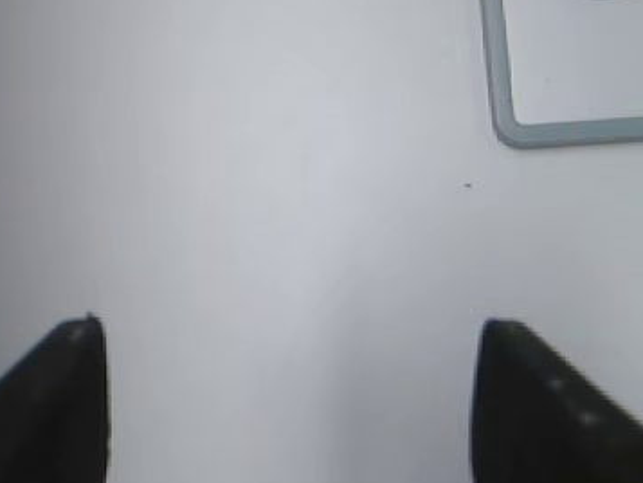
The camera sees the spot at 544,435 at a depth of 10 centimeters.
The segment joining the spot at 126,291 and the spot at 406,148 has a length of 13 centimeters.
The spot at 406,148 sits 35 centimeters from the camera.
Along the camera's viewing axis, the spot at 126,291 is 36 centimeters out.
